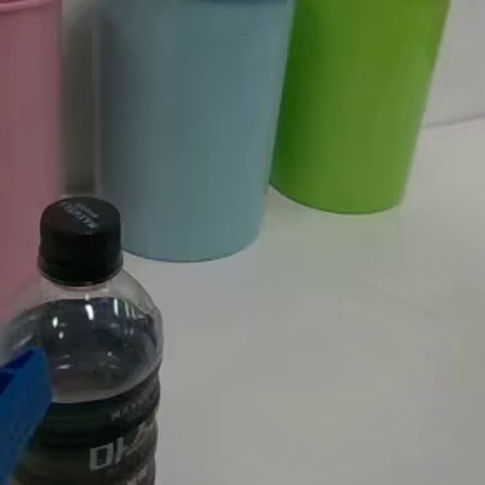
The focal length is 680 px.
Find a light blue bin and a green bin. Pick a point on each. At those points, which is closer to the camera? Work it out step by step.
Light blue bin: pixel (188, 80), depth ≈ 49.2 cm
Green bin: pixel (362, 56), depth ≈ 60.3 cm
Compare the depths: 49.2 < 60.3
Closer: light blue bin
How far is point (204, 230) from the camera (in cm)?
55.5
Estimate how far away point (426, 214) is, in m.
0.70
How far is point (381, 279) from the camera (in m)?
0.58
